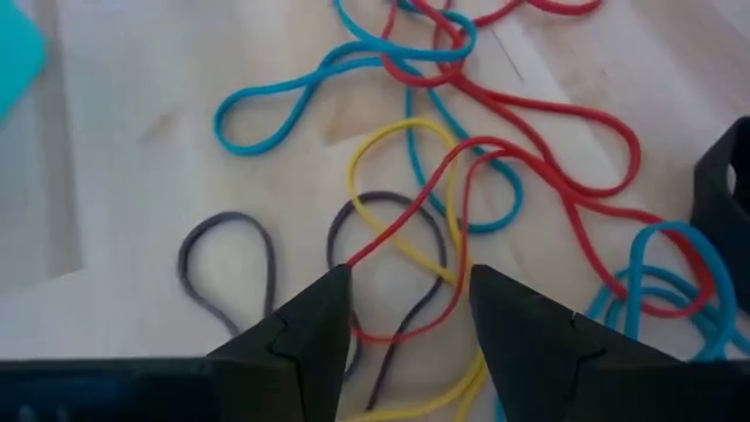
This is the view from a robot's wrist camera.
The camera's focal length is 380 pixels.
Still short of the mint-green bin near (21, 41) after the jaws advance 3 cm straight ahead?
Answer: Yep
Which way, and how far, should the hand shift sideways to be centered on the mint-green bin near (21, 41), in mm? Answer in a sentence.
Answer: The lateral move that lines the hand up with the mint-green bin near (21, 41) is 145 mm left.
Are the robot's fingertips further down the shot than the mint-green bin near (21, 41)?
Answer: Yep.
